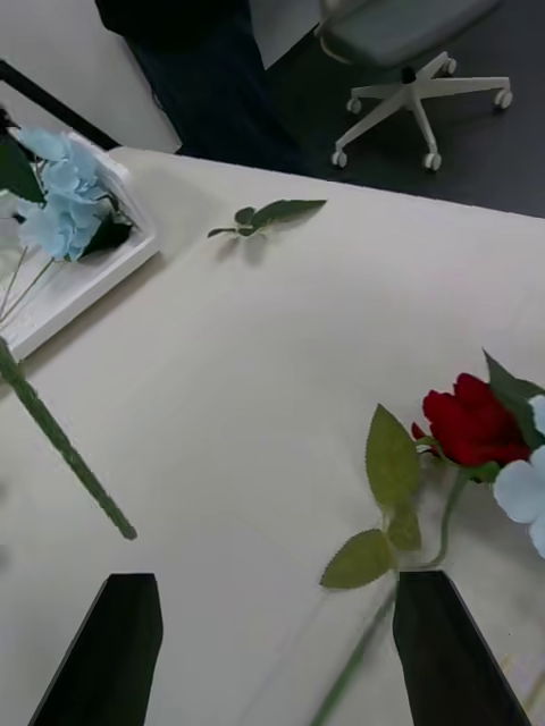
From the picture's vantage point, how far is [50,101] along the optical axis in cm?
106.2

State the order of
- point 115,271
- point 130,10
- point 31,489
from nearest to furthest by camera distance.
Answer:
point 31,489, point 115,271, point 130,10

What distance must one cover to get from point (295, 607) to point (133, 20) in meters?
1.157

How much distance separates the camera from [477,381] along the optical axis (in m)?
0.294

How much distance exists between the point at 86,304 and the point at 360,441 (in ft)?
1.354

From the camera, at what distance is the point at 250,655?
31.4cm

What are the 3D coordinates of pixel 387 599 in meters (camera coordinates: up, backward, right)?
(-0.161, -0.303, 0.083)

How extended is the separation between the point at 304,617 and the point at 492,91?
209.5cm

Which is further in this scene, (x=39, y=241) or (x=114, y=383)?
(x=39, y=241)

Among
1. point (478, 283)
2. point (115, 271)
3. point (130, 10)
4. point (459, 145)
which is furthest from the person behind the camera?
point (459, 145)

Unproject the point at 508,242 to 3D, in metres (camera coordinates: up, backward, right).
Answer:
(0.120, -0.432, 0.235)

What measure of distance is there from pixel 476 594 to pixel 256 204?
526 mm

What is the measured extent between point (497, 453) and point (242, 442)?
219 millimetres

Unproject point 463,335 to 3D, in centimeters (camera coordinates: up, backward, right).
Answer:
(2.6, -39.4, 17.4)

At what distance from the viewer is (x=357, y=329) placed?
1.440ft

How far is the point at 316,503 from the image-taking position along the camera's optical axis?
35.8cm

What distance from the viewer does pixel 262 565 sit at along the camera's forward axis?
345mm

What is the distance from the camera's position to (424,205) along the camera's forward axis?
503 mm

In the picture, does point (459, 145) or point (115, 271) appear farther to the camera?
point (459, 145)

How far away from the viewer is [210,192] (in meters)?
0.688

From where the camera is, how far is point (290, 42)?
101.68 inches

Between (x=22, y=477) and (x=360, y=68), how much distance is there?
2504 mm

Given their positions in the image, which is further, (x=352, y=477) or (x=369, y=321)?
(x=369, y=321)
